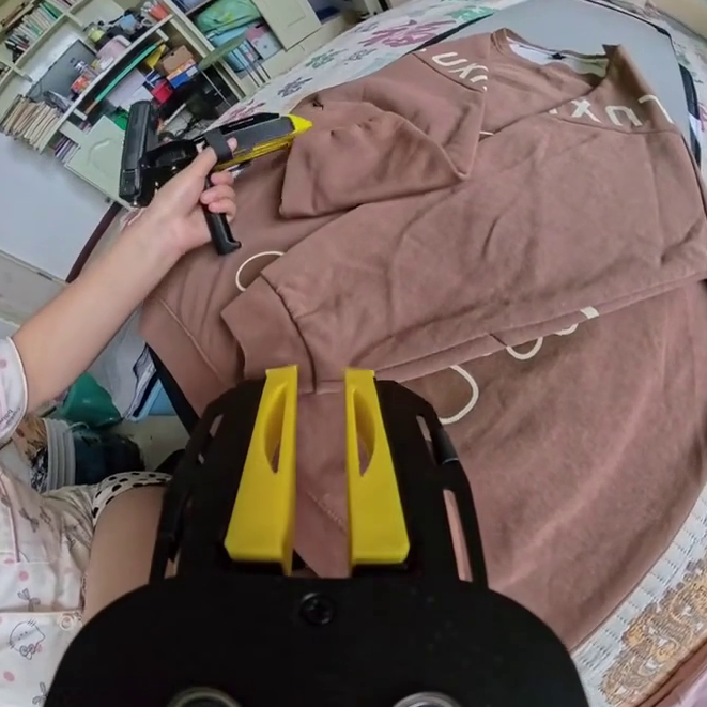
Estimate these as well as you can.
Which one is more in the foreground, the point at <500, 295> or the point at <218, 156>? the point at <500, 295>
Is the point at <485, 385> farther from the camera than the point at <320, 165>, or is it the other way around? the point at <320, 165>
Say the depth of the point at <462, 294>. 0.230m
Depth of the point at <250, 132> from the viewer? 0.270m
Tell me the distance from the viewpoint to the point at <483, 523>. 0.174m
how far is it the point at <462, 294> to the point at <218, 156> 0.275m
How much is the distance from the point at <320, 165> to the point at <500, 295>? 0.250m
